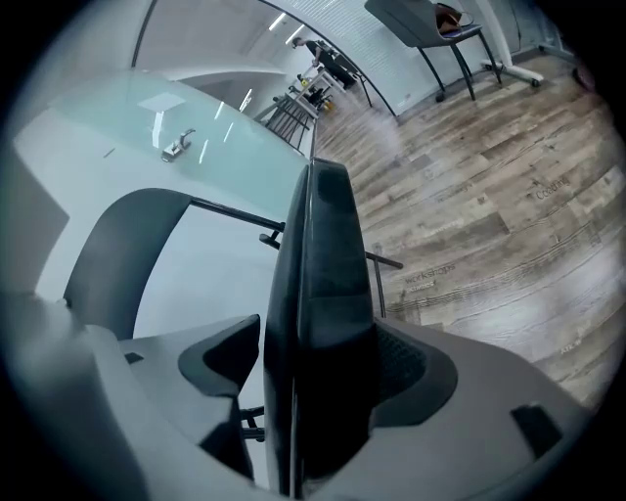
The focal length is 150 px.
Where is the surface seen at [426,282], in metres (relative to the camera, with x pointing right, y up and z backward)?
(0.423, -0.128, -0.461)

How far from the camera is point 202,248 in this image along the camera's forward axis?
0.57 meters

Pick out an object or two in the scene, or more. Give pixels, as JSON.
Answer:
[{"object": "backrest", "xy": [116, 254]}]

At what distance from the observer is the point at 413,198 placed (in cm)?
61.5

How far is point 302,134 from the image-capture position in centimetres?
238.7

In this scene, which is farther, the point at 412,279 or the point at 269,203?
the point at 269,203

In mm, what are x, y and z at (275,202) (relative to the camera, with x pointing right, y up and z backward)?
(-249, 305, -941)

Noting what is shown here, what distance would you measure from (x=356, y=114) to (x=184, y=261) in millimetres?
2253

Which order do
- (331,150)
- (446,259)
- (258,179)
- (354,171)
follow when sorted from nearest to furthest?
1. (446,259)
2. (258,179)
3. (354,171)
4. (331,150)

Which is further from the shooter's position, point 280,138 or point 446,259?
point 280,138

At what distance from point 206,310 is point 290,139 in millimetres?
2647

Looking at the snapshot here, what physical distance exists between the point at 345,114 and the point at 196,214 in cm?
236.7

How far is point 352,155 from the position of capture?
1.16 m

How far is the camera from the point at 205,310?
49.5 cm

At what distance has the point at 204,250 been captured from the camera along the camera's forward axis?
574 millimetres

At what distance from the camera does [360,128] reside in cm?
124.3

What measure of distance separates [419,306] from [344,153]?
1410 mm

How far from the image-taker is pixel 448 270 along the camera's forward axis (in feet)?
1.35
